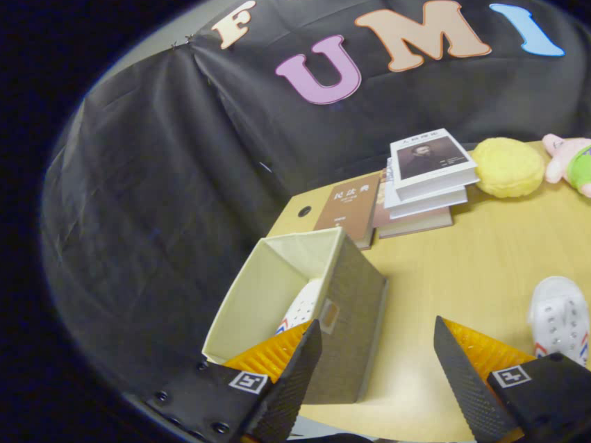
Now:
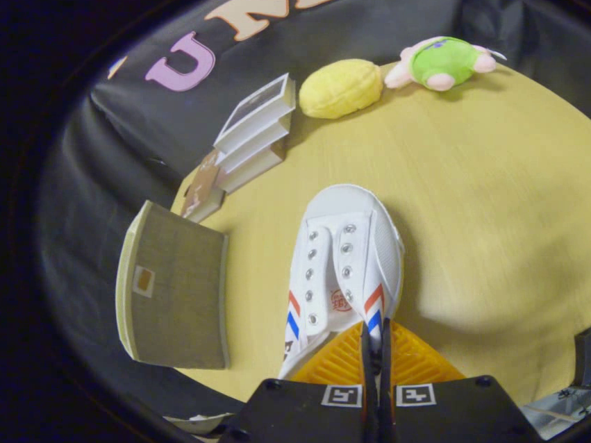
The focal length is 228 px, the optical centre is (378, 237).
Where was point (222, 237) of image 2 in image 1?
[385, 281]
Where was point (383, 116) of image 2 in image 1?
[544, 208]
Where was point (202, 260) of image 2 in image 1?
[370, 301]
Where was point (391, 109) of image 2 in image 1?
[546, 201]
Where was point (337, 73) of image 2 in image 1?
[519, 159]
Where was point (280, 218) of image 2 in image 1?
[459, 280]
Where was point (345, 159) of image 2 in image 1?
[519, 241]
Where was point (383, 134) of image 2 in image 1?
[546, 226]
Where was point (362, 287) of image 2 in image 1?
[575, 342]
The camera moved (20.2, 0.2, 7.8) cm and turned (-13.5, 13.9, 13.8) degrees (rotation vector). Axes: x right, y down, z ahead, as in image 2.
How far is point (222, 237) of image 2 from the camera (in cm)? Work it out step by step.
In image 1: (385, 281)
Lens distortion: too large to triangulate
Depth ≈ 34.6 cm
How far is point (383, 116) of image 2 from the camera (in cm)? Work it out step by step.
In image 1: (544, 208)
Lens distortion: too large to triangulate
Depth ≈ 33.5 cm
